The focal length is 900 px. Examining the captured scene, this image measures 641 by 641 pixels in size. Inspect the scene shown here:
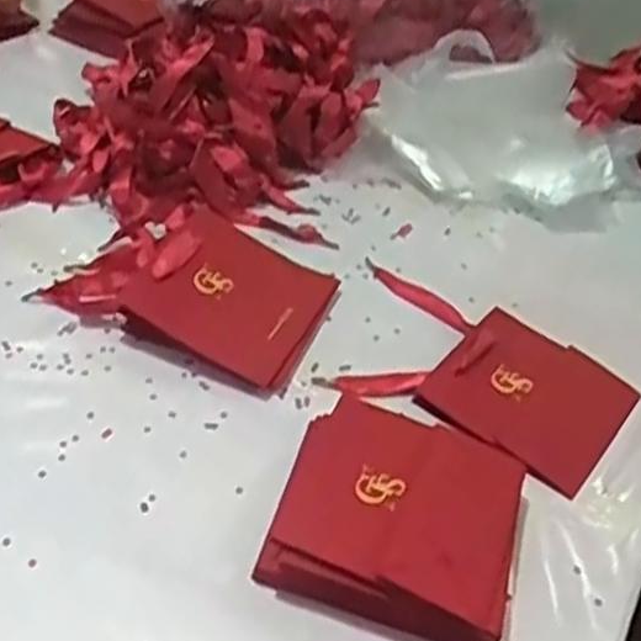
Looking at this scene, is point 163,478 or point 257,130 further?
point 257,130

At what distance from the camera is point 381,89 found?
0.978 metres

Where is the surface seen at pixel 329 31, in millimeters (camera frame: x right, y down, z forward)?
(9, -301, 934)

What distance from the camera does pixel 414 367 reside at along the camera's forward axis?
72.6cm

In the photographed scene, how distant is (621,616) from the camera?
1.980ft

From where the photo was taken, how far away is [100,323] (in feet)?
2.432

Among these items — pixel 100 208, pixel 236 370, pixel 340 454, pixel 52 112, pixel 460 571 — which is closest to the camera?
pixel 460 571

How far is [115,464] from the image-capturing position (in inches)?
24.98

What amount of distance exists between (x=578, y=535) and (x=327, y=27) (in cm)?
56.7

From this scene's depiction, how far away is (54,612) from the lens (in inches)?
21.68

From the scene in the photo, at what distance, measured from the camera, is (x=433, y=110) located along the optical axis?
89.7 cm

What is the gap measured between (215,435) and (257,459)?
0.037m

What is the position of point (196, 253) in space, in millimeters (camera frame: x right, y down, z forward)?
(-105, -57, 752)

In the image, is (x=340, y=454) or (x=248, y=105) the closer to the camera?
(x=340, y=454)

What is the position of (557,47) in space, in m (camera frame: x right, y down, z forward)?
(0.269, -0.310, 1.035)

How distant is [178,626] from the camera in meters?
0.555

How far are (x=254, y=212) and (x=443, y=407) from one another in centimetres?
28.8

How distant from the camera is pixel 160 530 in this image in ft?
1.970

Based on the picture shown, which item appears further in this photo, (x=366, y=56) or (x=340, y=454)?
(x=366, y=56)

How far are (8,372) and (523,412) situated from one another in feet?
1.351

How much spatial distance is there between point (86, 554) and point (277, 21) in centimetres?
59.8

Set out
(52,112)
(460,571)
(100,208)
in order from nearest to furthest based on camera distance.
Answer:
(460,571)
(100,208)
(52,112)

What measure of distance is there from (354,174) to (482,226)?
0.486 ft
